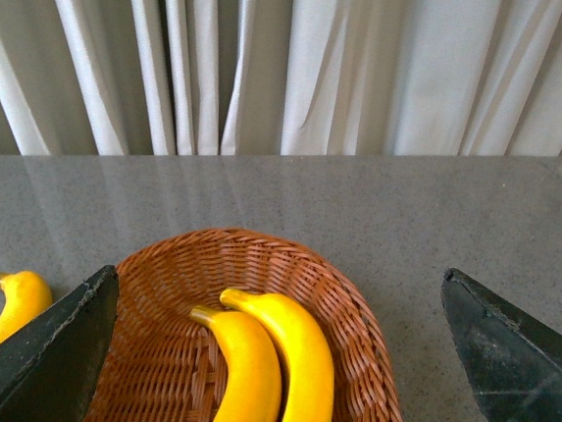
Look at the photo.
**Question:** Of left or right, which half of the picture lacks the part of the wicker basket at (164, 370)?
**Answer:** right

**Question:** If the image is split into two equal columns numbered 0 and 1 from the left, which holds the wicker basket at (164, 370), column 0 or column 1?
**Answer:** column 0

